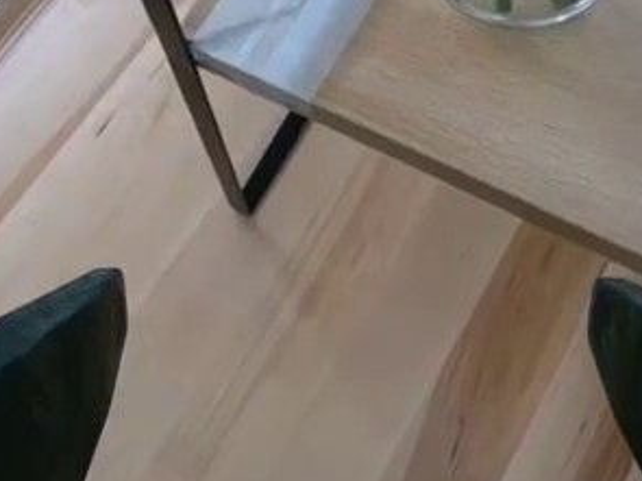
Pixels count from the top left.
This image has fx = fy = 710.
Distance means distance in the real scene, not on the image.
The distance of the point at (294, 225) from the point at (442, 233) is about 73 mm.
Between the point at (257, 40) and the point at (442, 233), the lens is nearest to the point at (257, 40).
The distance from the camera to the point at (573, 390) comes out to 321 mm.
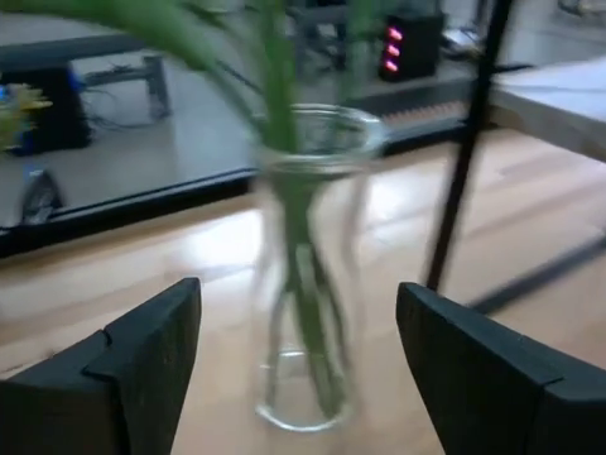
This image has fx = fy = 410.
The distance of the point at (61, 180) from the point at (591, 207) is about 2277 mm.
Between the point at (424, 67) and the point at (34, 44), the lens is nearest to the point at (34, 44).
The distance from the camera to the point at (52, 81) comes out to 2114 mm.
